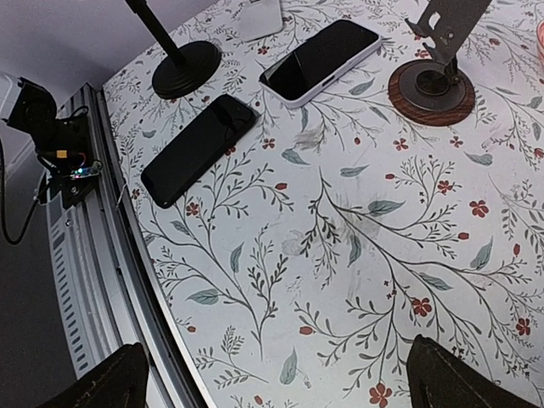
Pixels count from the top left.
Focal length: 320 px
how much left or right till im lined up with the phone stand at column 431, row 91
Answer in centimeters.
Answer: Just about 15.7 cm right.
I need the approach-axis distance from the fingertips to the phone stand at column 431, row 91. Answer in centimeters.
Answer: 23.1 cm ahead.
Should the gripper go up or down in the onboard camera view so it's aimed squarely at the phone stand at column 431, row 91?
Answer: Go up.
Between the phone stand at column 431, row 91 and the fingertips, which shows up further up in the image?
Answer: The phone stand at column 431, row 91 is further up in the image.
